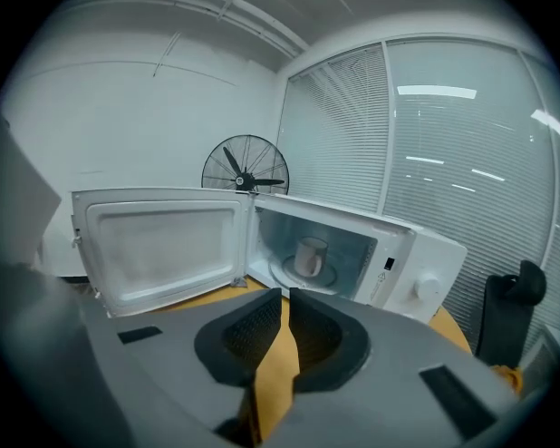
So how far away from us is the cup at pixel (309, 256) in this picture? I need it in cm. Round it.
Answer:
33 cm
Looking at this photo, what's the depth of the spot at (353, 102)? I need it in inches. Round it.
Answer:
28 in
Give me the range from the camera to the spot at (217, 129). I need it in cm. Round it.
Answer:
110 cm
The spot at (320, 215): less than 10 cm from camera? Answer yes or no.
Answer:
No
